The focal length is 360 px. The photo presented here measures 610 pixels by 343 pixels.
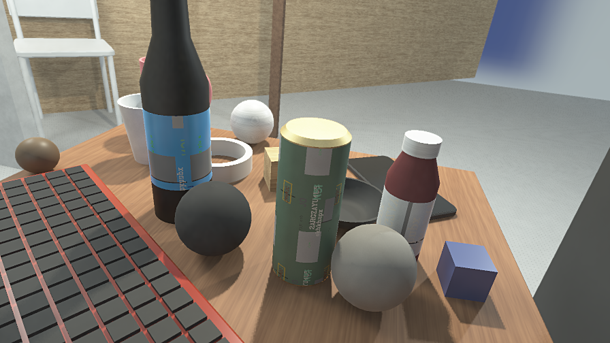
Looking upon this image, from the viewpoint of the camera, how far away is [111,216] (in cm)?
33.9

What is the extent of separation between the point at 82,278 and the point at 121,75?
2.493m

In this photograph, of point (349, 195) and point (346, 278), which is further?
point (349, 195)

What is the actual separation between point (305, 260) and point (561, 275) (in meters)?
0.492

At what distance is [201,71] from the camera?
0.321 m

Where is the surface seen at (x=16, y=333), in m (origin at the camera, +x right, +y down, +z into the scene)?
(-0.180, 0.101, 0.224)

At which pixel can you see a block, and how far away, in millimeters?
[466,271], 294 millimeters

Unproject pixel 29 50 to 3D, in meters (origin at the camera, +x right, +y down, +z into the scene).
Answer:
(-1.325, -0.581, 1.730)

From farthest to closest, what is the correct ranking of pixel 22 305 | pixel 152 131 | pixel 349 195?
pixel 349 195 → pixel 152 131 → pixel 22 305

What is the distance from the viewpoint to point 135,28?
233.8 centimetres

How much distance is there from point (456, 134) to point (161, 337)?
268.4cm

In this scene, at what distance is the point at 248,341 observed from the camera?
9.96 inches

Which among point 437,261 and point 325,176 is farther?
point 437,261

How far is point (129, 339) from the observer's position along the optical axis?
22.7 cm

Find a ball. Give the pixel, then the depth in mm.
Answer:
(213,218), 291 mm

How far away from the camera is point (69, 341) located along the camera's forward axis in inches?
8.88

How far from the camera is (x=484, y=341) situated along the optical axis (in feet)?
0.886

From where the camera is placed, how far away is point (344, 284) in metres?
0.264

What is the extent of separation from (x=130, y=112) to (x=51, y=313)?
25.7cm
